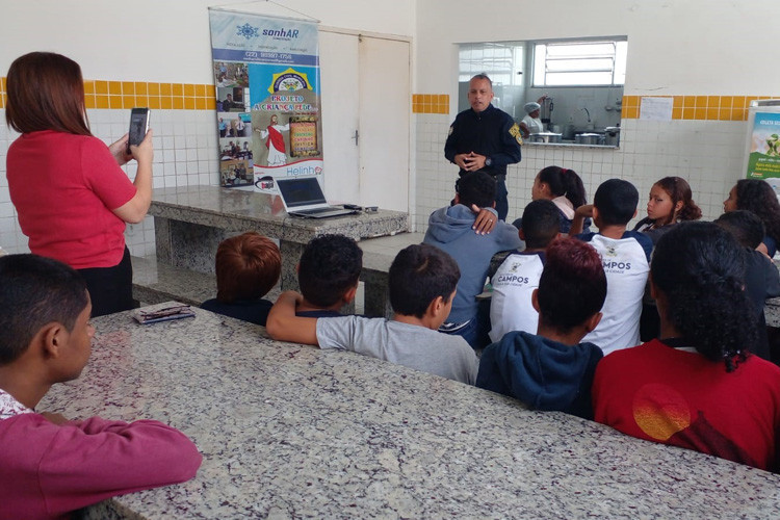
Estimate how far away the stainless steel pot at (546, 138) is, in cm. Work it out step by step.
Edges: (528, 137), (561, 137)
Real size ≈ 37.0 cm
Apparent size = 561 - 528 = 33 px
Focal length ≈ 720 px
Depth = focal length * real size / apparent size = 720 * 37.0 / 33 = 807.3 cm
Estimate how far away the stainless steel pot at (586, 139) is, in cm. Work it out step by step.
Edges: (574, 138), (601, 139)
Real size ≈ 31.4 cm
Apparent size = sqrt((601 - 574)^2 + (139 - 138)^2) = 27 px
Depth = focal length * real size / apparent size = 720 * 31.4 / 27 = 837.3 cm
